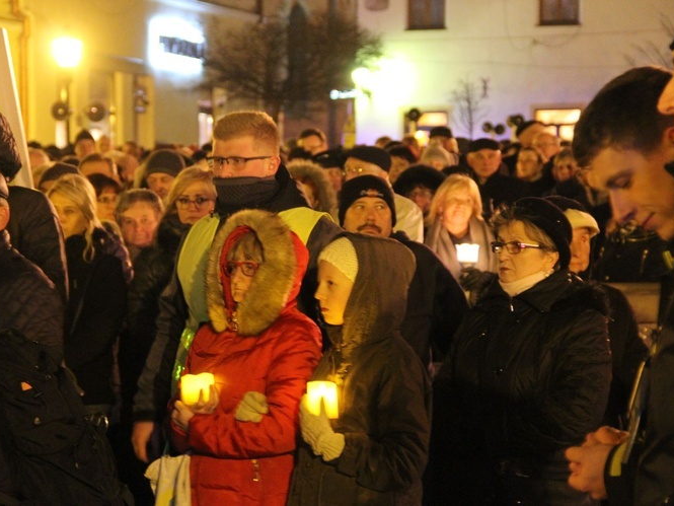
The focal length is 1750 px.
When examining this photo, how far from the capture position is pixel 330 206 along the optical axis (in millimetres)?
12002

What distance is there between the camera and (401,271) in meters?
7.54

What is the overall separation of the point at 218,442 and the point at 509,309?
1.74m

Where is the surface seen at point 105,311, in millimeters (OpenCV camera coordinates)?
(-1350, 343, 10217)

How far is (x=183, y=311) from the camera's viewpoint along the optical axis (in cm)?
827

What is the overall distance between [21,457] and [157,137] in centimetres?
4137

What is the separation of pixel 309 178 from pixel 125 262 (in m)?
1.73

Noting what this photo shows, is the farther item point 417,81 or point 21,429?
point 417,81

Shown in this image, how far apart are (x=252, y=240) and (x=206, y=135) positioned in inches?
1847

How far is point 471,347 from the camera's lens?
315 inches

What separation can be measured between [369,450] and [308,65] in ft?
145

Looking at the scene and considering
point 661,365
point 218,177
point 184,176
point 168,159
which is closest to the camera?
point 661,365

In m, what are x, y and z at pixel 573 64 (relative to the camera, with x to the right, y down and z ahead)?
(7.73, -6.17, 57.37)

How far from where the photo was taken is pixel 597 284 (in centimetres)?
830

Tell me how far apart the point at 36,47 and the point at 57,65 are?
0.81 meters

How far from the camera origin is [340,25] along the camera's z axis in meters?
52.6

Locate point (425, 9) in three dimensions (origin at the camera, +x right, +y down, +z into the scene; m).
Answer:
(3.00, -8.28, 59.66)

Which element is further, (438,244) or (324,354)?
(438,244)

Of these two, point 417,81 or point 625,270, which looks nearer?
point 625,270

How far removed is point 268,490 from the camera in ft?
22.9

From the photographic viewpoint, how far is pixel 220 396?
22.9 feet

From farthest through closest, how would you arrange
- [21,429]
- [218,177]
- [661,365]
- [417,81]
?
[417,81] > [218,177] > [21,429] > [661,365]

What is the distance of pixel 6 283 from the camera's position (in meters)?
7.01
